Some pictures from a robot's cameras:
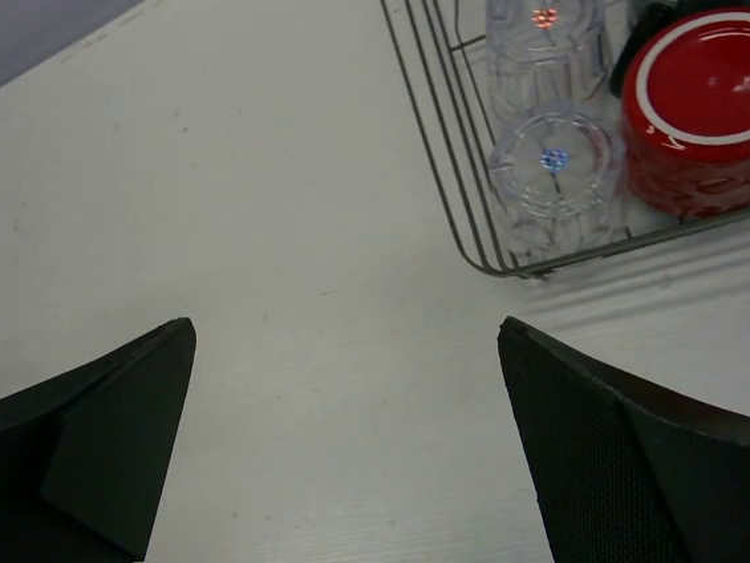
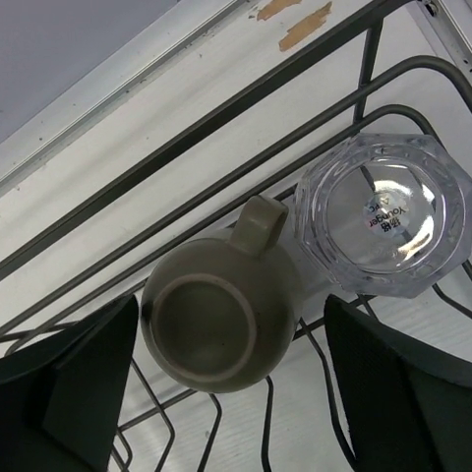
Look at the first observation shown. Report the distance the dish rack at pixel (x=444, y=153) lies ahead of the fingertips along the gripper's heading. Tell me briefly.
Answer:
Approximately 24.5 cm.
